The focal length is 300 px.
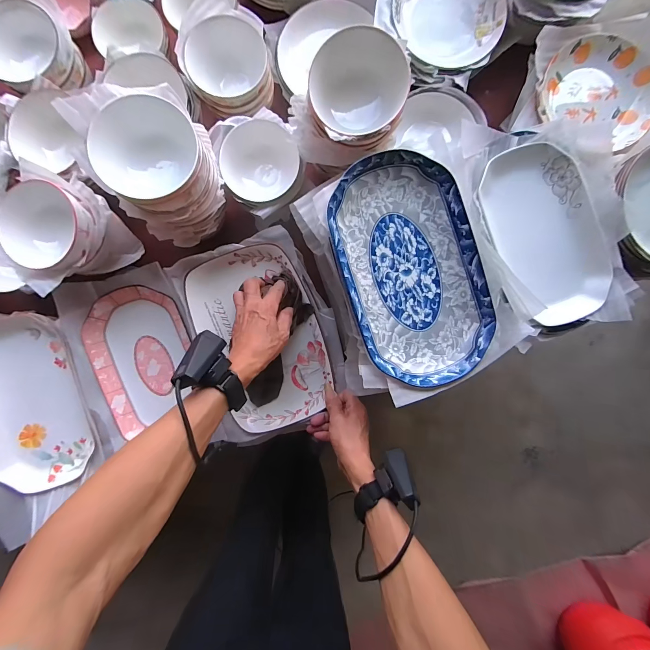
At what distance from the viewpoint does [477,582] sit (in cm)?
114.2

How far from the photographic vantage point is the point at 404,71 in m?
0.390

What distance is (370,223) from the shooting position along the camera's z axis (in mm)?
436

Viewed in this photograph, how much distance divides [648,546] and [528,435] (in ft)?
1.915

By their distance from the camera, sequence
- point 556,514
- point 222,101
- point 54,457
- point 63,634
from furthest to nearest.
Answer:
point 556,514, point 54,457, point 222,101, point 63,634

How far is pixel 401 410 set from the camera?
1.145m

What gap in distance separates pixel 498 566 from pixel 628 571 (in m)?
0.453

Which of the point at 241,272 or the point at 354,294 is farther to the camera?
the point at 241,272

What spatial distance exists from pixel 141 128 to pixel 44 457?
0.581 m

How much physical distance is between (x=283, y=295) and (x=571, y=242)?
0.470 metres

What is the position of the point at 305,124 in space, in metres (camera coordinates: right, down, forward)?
(-0.028, -0.287, 0.428)

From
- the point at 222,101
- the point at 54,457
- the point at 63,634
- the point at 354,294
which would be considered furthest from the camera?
the point at 54,457

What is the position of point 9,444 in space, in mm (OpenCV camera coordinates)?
(-550, 209, 520)

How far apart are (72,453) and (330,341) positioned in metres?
0.508

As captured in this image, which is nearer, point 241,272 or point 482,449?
point 241,272

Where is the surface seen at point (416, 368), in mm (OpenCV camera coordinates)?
(133, 63, 435)

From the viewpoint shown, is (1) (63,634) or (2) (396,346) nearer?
(1) (63,634)

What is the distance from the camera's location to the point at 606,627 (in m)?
1.076

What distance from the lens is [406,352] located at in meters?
0.442

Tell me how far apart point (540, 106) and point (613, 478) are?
1.357 m

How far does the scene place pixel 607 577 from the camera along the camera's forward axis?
113.7 centimetres

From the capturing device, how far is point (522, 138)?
1.488 ft

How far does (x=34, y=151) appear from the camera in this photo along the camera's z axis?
0.479 metres
